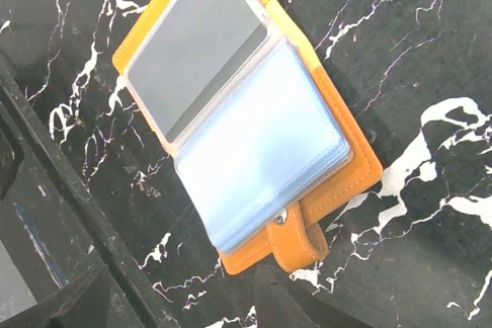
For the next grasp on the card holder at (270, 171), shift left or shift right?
Relative to my fingers, the card holder at (270, 171) is on my right.

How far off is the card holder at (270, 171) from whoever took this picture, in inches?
The card holder at (270, 171) is at a depth of 8.1 inches.

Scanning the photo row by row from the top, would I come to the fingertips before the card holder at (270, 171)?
No.

